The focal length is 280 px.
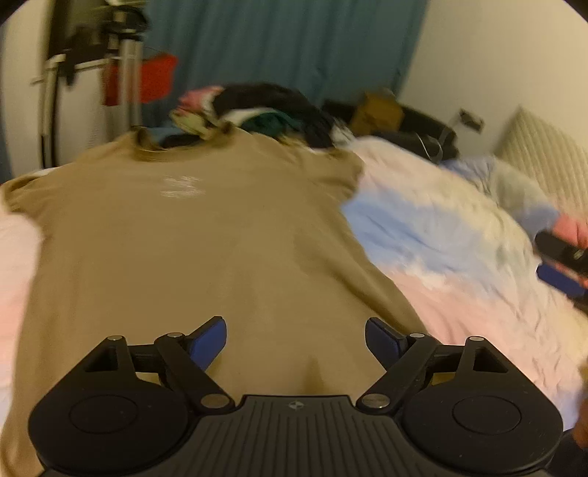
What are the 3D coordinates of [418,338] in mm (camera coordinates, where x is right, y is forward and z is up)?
(45, 97, -34)

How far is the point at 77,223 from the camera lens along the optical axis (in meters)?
0.27

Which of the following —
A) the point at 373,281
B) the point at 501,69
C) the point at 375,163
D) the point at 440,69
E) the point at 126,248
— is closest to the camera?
the point at 126,248

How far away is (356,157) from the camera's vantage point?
0.54m

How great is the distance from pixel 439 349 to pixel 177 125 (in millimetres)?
1366

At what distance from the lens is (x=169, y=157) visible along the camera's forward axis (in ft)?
1.42

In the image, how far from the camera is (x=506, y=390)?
5.1cm

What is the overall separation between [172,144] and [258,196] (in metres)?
0.23

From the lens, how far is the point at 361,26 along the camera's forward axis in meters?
1.22

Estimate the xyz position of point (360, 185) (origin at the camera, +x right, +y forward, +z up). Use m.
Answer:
(0.119, 0.549, 0.142)

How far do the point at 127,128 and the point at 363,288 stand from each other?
3.486ft

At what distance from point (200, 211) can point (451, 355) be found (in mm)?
350

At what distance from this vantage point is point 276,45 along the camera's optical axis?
1173 millimetres

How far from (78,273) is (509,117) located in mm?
1833

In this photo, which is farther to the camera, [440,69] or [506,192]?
[440,69]

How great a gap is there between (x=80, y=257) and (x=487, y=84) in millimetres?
1892

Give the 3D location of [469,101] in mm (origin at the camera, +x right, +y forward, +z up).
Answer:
(1009, 1234, 926)

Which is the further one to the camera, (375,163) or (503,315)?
(375,163)

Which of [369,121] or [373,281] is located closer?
[373,281]

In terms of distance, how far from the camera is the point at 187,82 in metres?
1.14

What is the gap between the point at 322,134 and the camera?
1.20 m

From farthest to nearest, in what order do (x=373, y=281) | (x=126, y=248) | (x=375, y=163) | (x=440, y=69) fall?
(x=440, y=69)
(x=375, y=163)
(x=373, y=281)
(x=126, y=248)

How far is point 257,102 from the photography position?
3.493 ft
